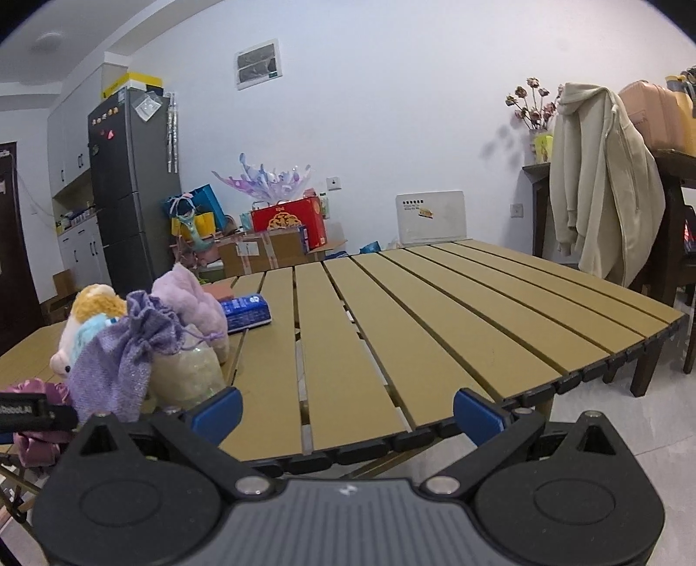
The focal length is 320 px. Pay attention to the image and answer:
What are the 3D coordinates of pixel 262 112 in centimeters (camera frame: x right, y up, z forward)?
(-61.9, 142.3, 189.1)

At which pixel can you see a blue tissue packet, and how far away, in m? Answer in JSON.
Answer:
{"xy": [245, 311], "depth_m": 0.345}

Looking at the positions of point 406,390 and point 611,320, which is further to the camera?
point 611,320

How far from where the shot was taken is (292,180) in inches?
72.53

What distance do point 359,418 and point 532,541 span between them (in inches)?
6.01

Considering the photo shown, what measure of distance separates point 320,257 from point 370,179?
66.4 cm

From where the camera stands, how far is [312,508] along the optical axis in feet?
0.16

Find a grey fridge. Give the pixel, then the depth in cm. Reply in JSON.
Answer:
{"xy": [130, 191], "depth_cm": 171.1}

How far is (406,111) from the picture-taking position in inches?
68.42

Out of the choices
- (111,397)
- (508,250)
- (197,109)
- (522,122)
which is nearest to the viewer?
(111,397)

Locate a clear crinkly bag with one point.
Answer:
[187,374]

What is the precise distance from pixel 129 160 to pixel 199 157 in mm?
595

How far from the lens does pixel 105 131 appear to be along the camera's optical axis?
1.55 m

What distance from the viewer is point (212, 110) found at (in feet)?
6.33

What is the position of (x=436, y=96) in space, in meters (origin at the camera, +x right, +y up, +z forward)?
(0.545, 1.384, 1.659)

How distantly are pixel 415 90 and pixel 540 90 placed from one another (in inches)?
31.37

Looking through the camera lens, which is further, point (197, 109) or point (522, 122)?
point (197, 109)

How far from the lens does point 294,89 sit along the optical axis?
179.3cm

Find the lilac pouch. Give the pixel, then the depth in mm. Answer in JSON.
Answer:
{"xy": [126, 352], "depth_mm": 170}

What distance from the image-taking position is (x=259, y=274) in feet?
2.10

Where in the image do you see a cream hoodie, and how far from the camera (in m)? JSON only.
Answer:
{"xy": [604, 187], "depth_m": 0.611}

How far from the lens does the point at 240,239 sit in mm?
1589
